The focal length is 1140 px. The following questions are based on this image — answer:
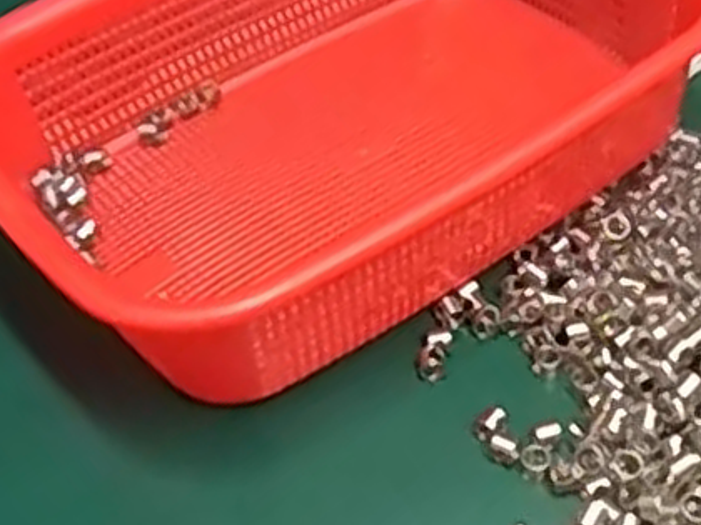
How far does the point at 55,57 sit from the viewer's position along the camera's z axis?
49.3cm

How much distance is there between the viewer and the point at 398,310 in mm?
424

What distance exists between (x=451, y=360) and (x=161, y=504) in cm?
11.4

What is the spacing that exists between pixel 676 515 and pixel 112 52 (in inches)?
12.24

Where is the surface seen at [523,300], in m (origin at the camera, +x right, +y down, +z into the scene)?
(0.066, 0.015, 0.432)

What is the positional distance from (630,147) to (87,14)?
0.236m

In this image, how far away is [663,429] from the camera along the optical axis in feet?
1.216

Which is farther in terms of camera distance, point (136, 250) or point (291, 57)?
point (291, 57)

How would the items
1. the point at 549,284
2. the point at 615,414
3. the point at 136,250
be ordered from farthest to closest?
1. the point at 136,250
2. the point at 549,284
3. the point at 615,414

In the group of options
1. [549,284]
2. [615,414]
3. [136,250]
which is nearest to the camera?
[615,414]

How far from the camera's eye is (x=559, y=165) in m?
0.453

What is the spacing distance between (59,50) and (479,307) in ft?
0.685

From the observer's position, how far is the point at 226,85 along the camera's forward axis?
544 millimetres

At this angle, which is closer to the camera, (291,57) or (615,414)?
(615,414)

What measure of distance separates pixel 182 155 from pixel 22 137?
0.067m

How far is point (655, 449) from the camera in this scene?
367 millimetres

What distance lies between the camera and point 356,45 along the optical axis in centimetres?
55.8

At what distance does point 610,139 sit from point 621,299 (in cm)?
9.1

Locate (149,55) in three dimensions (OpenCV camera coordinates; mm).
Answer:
(-88, -92, 521)

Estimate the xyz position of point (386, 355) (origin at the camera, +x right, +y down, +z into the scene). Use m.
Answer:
(0.014, 0.035, 0.426)

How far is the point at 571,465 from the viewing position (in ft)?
1.232

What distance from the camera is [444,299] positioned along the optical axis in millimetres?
435
